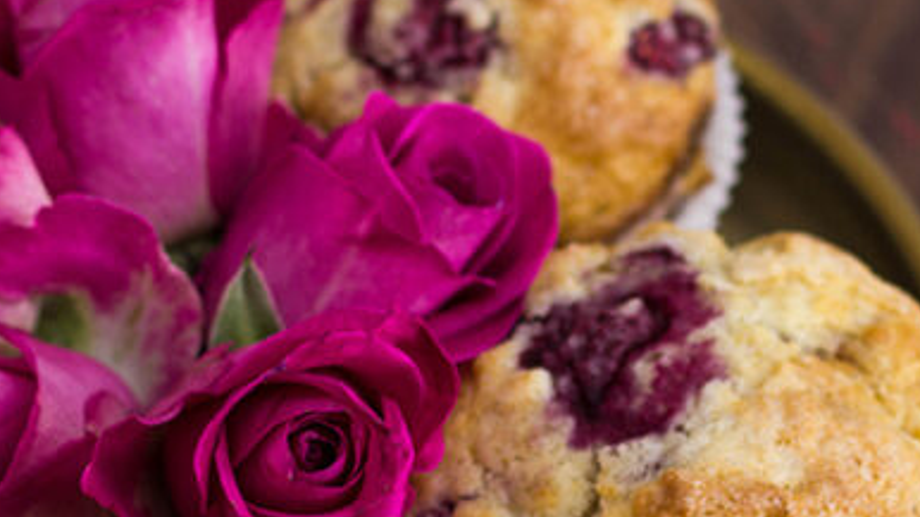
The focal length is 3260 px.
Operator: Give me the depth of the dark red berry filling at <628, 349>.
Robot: 40.3 cm
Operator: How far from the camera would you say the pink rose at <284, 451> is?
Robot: 37.1 cm
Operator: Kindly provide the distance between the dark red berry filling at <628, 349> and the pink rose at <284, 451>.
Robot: 5.4 cm
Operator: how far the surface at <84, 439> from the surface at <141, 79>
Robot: 5.0 cm
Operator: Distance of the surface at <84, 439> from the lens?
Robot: 37.9 cm
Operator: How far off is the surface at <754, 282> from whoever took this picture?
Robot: 41.1 cm
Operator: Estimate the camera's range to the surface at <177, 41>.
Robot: 40.1 cm
